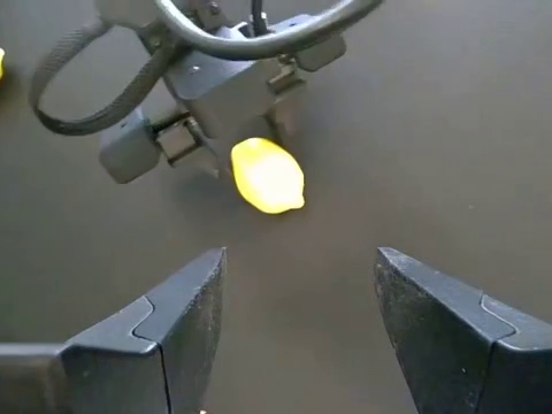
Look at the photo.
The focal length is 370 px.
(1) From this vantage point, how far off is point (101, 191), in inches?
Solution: roughly 14.0 inches
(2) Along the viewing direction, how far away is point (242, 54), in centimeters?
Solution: roughly 19.7 centimeters
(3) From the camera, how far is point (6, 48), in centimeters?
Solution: roughly 40.9 centimeters
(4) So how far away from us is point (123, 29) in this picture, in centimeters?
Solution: roughly 39.2 centimeters
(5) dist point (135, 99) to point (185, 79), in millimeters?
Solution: roughly 45 millimeters
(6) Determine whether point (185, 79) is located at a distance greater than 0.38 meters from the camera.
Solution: no
